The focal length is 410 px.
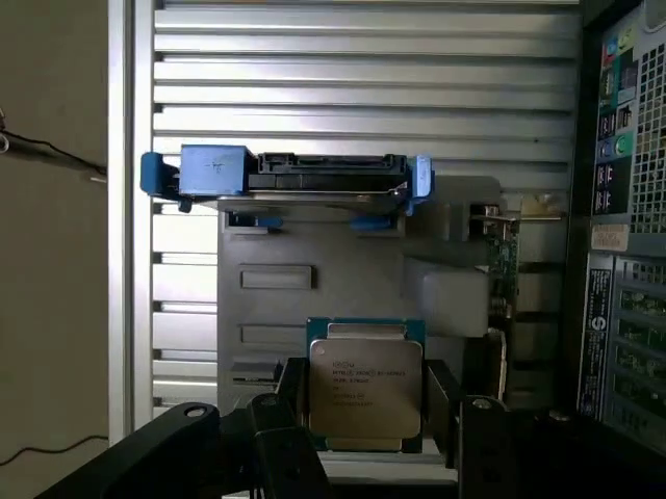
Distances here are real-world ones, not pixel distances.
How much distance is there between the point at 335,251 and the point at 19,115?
1.31m

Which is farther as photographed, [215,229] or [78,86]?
[78,86]

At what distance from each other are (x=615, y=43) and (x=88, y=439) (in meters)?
1.46

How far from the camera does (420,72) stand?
0.31 meters

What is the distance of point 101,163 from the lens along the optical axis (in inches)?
45.73

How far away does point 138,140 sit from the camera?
32.1 cm

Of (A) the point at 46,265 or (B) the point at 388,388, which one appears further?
(A) the point at 46,265

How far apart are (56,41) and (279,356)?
4.327ft

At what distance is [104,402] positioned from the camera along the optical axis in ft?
3.87

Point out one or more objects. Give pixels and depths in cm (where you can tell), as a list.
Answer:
- cpu [365,385]: 13.6 cm
- slatted table [365,61]: 31.4 cm
- hard drive [312,177]: 16.5 cm
- grey tray [260,250]: 31.6 cm
- computer case [624,260]

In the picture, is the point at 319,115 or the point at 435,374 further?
the point at 319,115

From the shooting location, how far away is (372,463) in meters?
0.33

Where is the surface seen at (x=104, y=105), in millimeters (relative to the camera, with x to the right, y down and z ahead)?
(-649, -424, 1155)

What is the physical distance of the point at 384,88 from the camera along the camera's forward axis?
12.41 inches

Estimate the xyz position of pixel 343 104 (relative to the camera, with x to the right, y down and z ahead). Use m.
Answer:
(0.009, -0.116, 0.317)

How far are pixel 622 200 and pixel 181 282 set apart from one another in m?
0.32

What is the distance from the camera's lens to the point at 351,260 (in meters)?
0.31

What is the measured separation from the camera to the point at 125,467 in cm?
7.5
